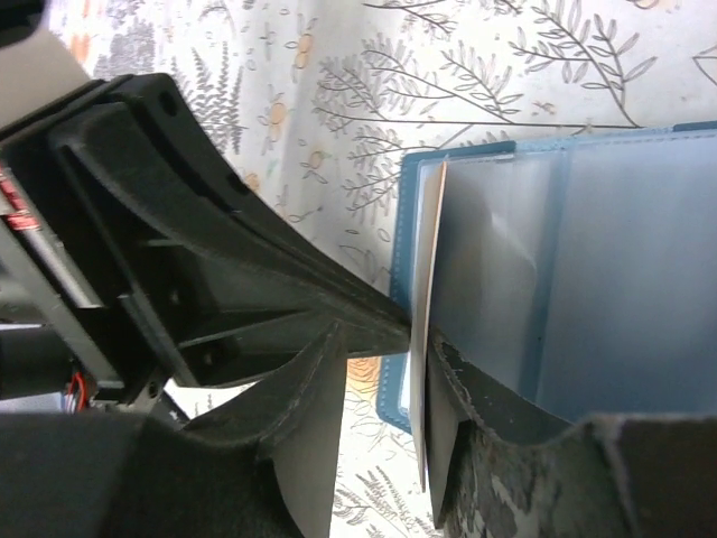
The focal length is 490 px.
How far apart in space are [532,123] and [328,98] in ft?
0.342

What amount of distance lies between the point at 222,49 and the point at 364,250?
17.3 cm

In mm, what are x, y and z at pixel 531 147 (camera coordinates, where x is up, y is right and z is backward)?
(38, 54, -148)

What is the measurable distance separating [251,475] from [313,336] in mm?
126

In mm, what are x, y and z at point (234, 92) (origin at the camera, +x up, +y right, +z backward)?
(101, -71, -282)

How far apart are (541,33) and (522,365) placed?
0.340ft

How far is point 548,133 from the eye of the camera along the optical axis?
5.75 inches

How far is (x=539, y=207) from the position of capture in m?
0.141

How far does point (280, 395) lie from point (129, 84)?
11.4 cm

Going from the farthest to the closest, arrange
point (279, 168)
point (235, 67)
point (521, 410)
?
point (235, 67) → point (279, 168) → point (521, 410)

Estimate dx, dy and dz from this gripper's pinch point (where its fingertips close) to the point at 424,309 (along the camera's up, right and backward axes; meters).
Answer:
(0.007, 0.014, -0.007)

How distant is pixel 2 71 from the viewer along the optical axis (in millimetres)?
134

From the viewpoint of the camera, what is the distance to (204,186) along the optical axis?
156 millimetres

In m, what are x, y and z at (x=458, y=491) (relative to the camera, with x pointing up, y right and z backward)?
(-0.033, 0.015, -0.070)

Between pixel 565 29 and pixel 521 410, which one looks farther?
pixel 565 29

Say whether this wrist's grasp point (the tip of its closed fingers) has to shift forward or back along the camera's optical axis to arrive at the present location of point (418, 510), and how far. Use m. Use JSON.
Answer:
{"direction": "forward", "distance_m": 0.031}

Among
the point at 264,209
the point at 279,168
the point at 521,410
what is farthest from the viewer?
the point at 279,168

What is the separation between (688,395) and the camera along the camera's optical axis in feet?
0.370

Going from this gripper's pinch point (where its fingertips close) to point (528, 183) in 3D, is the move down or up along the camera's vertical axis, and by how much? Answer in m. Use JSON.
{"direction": "up", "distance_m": 0.046}

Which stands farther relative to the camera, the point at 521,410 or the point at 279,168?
the point at 279,168

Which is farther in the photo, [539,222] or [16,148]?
[539,222]

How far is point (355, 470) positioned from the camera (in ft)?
0.671

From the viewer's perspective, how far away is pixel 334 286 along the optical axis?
0.165m

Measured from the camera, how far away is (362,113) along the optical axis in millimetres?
205

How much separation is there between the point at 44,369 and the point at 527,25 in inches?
18.52

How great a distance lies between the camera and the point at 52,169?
13.0cm

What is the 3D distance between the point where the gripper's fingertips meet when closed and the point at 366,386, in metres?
0.060
